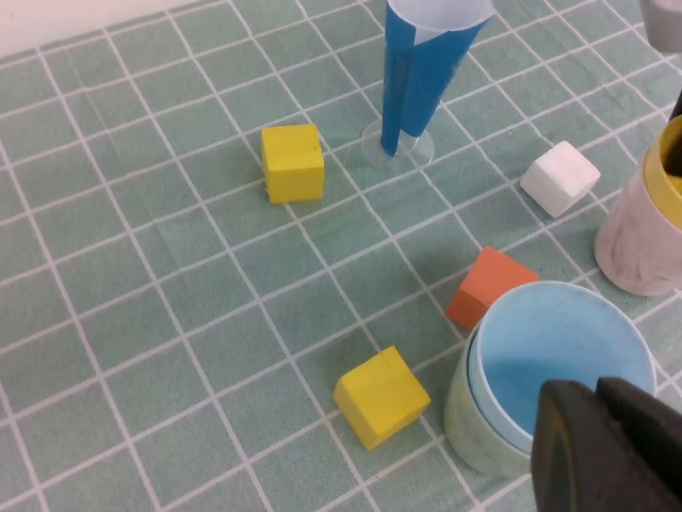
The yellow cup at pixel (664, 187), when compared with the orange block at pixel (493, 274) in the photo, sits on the right.
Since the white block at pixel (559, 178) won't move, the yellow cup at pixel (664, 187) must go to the left in the image to meet it.
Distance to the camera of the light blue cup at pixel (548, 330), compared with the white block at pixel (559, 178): closer.
